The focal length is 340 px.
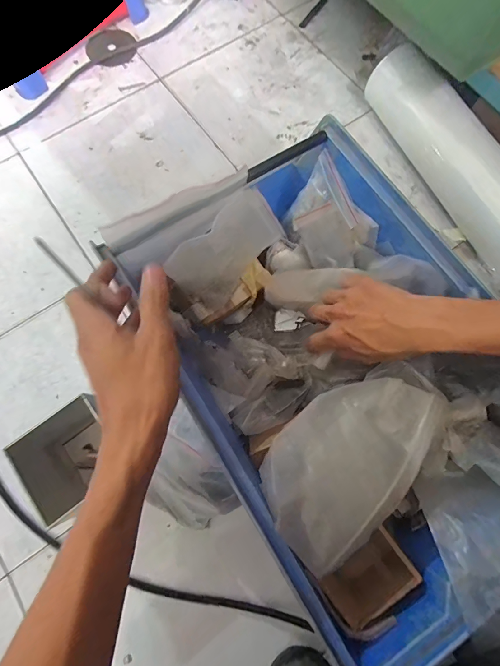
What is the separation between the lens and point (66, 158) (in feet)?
2.073

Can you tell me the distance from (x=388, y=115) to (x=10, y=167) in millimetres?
687

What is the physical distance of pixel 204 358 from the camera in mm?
462

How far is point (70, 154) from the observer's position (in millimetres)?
633

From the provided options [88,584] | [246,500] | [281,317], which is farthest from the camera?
[281,317]

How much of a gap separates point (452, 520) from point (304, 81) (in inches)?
30.11

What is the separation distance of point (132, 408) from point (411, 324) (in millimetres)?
252

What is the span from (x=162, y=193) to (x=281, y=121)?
26.8 cm

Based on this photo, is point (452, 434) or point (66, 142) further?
point (66, 142)

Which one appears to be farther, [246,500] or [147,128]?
[147,128]

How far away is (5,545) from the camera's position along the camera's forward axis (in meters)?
0.460

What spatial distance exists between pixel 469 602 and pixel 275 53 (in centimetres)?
89.9

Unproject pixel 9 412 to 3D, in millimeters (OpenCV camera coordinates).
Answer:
(-353, 117, 503)

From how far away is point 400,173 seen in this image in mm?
613

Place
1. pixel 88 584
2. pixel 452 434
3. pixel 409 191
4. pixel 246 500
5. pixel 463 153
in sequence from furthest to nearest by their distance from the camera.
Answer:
pixel 409 191
pixel 463 153
pixel 452 434
pixel 246 500
pixel 88 584

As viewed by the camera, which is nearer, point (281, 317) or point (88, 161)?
point (281, 317)

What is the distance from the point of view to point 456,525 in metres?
0.297

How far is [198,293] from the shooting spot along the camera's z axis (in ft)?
1.439

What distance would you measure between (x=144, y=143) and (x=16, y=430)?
0.535 m

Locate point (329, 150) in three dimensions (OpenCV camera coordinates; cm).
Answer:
(9.6, -21.9, 41.0)

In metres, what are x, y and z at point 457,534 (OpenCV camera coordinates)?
(0.178, 0.172, 0.292)

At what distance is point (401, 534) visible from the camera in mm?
376

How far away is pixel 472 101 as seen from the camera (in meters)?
0.549
